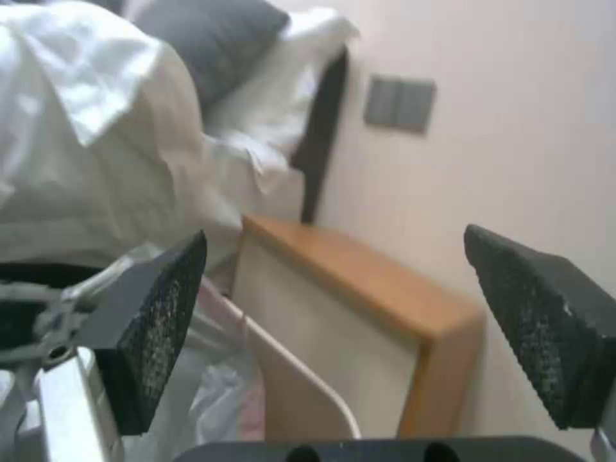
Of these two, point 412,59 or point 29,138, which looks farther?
point 412,59

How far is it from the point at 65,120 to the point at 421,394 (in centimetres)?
47.4

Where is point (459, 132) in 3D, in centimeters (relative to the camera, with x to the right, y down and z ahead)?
(26.2, -12.7, 53.9)

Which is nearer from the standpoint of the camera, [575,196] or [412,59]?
[575,196]

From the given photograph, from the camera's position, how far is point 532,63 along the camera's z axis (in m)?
0.47

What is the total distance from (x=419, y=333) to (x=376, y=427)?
0.12 meters

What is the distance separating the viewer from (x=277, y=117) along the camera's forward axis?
0.58 metres

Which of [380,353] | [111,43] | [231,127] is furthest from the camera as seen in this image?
[231,127]

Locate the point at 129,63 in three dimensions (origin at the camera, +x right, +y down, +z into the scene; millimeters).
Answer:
(-172, -120, 297)

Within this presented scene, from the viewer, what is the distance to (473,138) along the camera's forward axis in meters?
0.52

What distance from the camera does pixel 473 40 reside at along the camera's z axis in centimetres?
52.3

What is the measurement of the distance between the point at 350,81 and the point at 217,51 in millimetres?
312

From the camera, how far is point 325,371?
480 mm

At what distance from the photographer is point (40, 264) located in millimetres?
343

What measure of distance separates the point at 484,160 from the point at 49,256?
61.6cm

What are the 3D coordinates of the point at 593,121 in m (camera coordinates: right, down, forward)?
(0.398, -0.113, 0.431)

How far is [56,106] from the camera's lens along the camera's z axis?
12.37 inches

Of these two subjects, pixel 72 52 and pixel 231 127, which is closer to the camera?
pixel 72 52

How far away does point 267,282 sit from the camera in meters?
0.57

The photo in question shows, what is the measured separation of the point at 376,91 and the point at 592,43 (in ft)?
1.10

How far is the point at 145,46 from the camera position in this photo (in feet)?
0.99

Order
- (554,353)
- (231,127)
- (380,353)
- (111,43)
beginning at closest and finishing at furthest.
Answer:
1. (554,353)
2. (111,43)
3. (380,353)
4. (231,127)

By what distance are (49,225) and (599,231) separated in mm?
694
